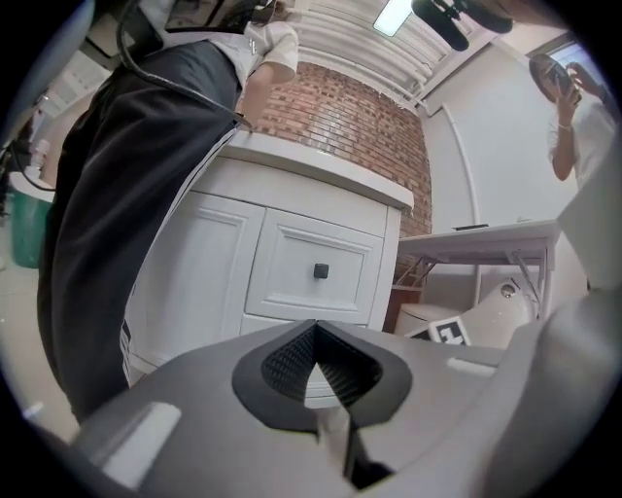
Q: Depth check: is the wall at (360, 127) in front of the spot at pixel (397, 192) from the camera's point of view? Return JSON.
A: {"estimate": false}
